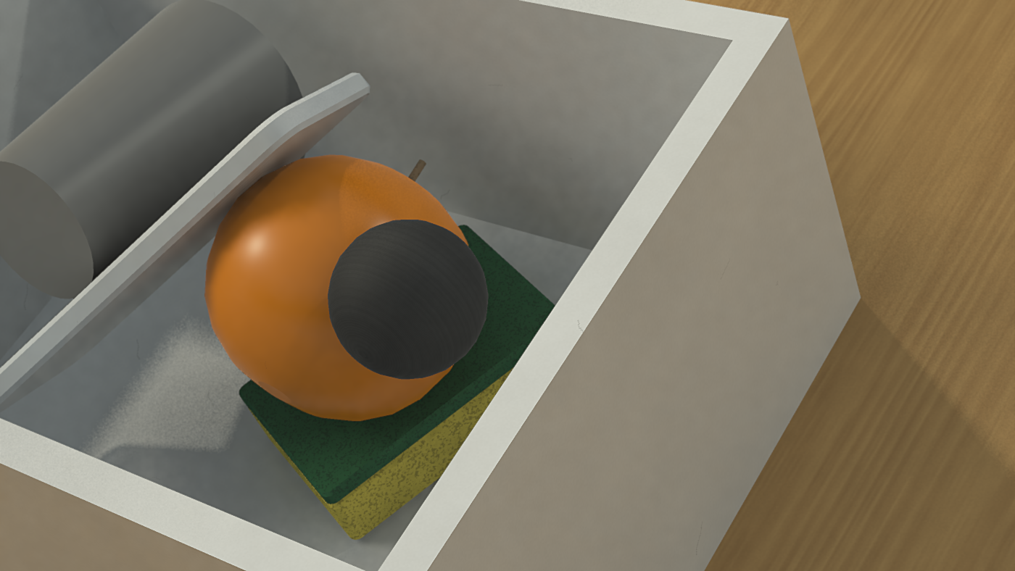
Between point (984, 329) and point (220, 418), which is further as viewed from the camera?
point (220, 418)

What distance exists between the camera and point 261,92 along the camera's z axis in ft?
1.894

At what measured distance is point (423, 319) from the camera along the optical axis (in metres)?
0.473

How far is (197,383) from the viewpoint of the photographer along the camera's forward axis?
640mm

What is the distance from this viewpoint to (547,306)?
22.68 inches

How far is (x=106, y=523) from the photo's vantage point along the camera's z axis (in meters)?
0.466

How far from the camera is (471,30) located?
0.559 meters

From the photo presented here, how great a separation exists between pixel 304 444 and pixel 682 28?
0.176 meters

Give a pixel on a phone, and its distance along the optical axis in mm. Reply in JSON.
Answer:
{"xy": [175, 237], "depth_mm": 526}

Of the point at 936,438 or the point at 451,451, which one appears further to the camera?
the point at 451,451

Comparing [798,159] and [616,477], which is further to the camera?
[798,159]

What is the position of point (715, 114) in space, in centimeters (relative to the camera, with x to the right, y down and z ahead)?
(5.4, -4.4, 47.9)

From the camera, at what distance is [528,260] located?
2.066ft

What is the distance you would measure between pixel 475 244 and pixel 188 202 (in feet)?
0.378

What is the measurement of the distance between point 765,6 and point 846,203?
0.352 feet

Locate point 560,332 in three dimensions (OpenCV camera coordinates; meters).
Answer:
(0.013, 0.012, 0.447)

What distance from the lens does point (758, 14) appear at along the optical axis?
1.635 feet

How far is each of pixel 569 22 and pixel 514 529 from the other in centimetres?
16.1
